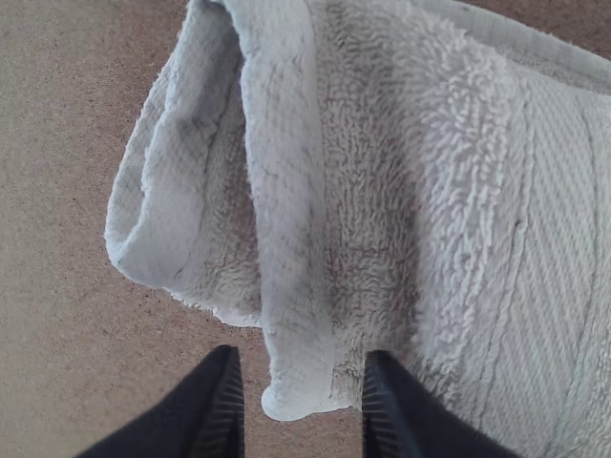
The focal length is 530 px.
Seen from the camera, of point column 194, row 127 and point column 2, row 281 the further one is point column 2, row 281.
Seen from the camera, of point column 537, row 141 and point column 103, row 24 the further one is point column 103, row 24.
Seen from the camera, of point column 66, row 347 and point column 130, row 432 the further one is point column 66, row 347.
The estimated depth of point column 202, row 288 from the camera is 11.2 centimetres.
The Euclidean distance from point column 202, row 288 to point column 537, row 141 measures 7.6 centimetres.
